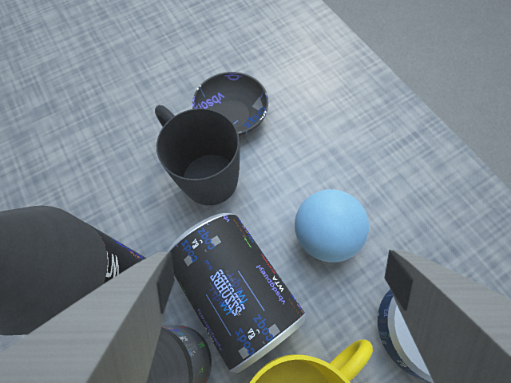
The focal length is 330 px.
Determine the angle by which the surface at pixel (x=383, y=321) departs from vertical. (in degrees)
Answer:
0°
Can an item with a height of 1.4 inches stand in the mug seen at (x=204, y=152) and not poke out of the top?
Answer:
yes
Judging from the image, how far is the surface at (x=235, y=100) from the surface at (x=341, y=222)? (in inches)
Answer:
8.2 inches
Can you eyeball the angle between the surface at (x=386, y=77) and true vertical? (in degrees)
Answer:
90°
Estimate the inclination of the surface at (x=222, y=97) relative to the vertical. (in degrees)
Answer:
65°
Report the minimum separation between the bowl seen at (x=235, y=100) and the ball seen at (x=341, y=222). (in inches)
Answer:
4.0 inches
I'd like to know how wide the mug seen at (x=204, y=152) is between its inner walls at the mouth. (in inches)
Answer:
2.7 inches
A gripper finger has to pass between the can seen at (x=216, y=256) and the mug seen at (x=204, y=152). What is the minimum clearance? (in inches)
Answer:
1.0 inches
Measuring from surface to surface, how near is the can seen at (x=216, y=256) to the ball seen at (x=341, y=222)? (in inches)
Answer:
1.3 inches
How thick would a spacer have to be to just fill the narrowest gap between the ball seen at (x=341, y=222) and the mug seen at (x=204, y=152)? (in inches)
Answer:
2.6 inches
